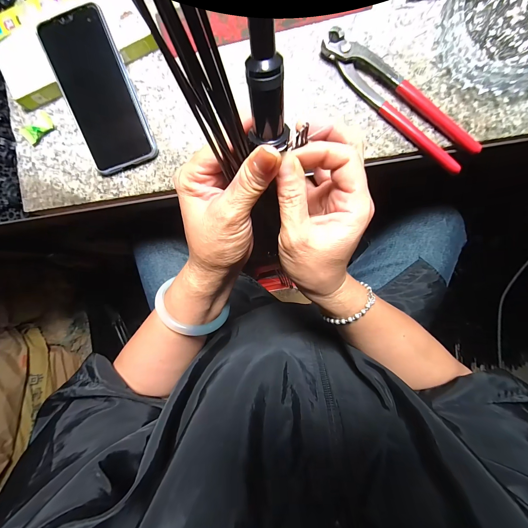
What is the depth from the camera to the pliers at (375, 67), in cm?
26.0
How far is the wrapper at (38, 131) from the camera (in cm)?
28.4
